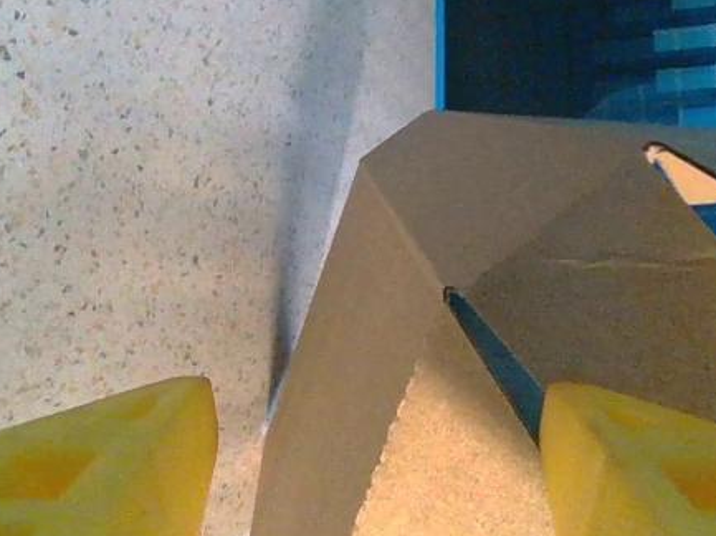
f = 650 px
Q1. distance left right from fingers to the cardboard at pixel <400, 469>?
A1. Right 0.5 centimetres.

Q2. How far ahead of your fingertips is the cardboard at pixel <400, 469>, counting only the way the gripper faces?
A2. 2.6 centimetres.

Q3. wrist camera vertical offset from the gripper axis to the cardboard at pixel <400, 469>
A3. Down 4.3 centimetres.

